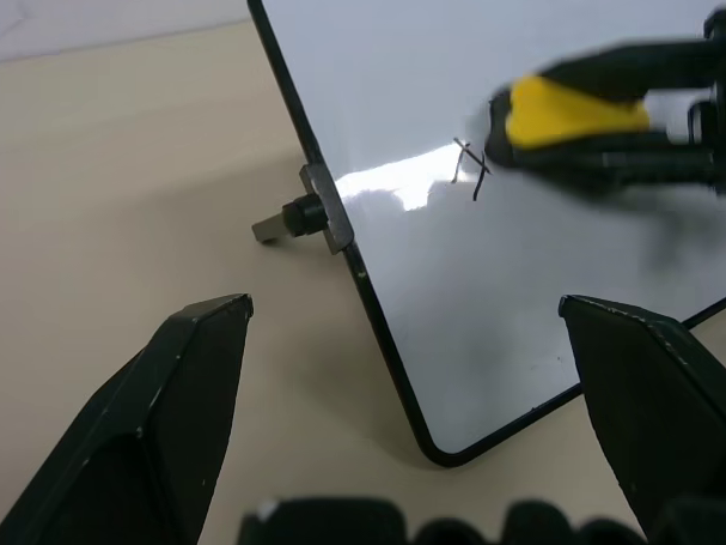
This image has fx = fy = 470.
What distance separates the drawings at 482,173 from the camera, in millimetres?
191 millimetres
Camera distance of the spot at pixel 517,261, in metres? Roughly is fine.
0.19 metres
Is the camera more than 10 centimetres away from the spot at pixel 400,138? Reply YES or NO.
YES
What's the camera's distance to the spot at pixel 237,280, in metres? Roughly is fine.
0.24 metres
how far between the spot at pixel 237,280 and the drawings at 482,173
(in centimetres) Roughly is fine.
13 centimetres
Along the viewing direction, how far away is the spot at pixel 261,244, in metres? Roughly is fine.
0.26 metres
